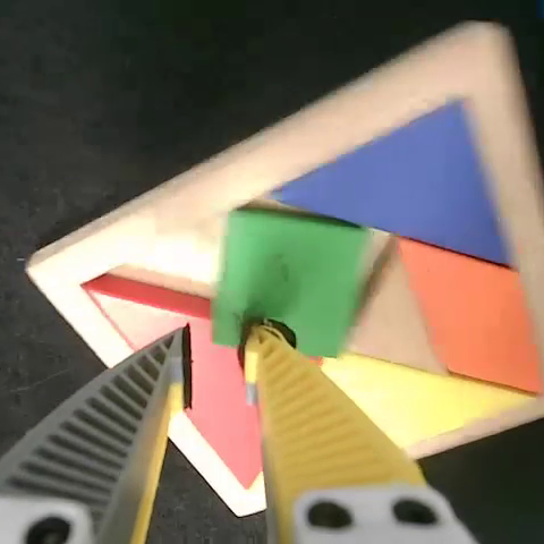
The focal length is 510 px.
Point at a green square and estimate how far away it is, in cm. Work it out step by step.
Pixel: (291, 265)
Edge pixels: (222, 272), (358, 295)
Size in the image = √((358 - 222)² + (295 - 272)²) = 138 px
Actual size ≈ 3.6 cm
Distance from the camera = focal length × actual size / size in the image = 510 × 3.6 / 138 = 13.3 cm
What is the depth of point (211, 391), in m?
0.151
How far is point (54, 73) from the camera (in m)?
0.106
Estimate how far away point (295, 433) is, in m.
0.094
